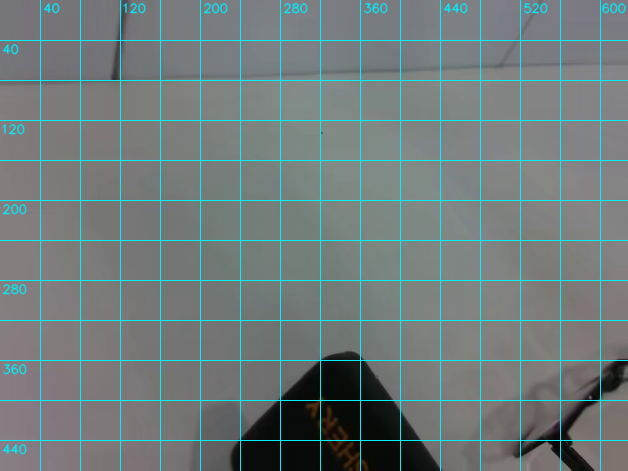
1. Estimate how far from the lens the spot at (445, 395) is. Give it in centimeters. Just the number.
35.0
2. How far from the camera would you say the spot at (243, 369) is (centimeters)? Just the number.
32.4
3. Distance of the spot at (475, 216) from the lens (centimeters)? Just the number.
47.2
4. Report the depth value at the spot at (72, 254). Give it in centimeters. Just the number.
33.9
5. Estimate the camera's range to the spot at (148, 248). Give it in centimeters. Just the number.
35.7
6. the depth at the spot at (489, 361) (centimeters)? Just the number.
37.8
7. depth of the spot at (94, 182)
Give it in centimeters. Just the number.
37.8
